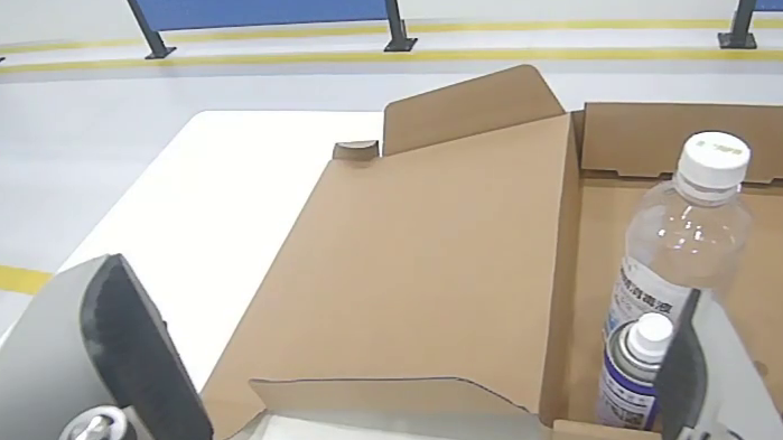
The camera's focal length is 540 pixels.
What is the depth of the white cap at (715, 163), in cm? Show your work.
Real span ≈ 3.0 cm
Edges: (681, 152), (745, 173)
Span in pixels = √((745 - 681)² + (173 - 152)²) = 67 px
Depth = focal length × real span / span in pixels = 540 × 3.0 / 67 = 24.2 cm
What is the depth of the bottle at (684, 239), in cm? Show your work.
Real span ≈ 5.6 cm
Edges: (631, 222), (739, 258)
Span in pixels = √((739 - 631)² + (258 - 222)²) = 114 px
Depth = focal length × real span / span in pixels = 540 × 5.6 / 114 = 26.5 cm
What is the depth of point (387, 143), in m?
0.575
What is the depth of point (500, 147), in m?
0.499
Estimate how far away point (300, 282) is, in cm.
47.8
